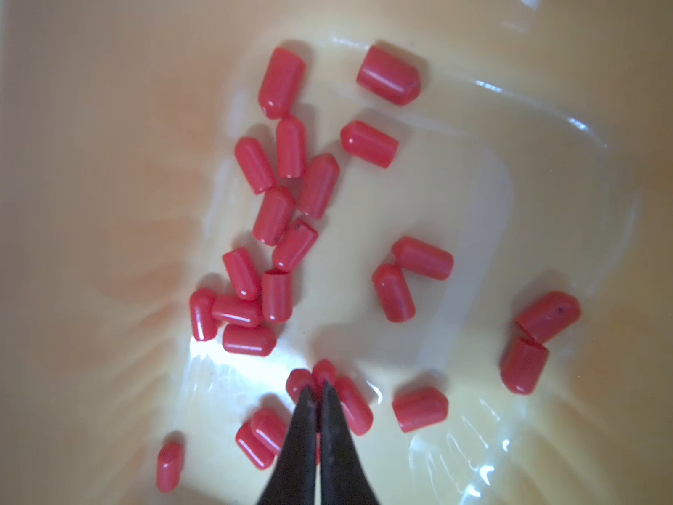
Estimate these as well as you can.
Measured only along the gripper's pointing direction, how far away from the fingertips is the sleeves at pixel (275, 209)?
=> 0.029 metres
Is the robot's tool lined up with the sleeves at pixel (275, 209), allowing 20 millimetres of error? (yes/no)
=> No
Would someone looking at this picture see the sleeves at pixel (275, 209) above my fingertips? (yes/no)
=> Yes
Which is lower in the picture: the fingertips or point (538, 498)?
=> Point (538, 498)
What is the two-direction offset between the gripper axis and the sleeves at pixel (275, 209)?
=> Left 0.014 metres, up 0.055 metres
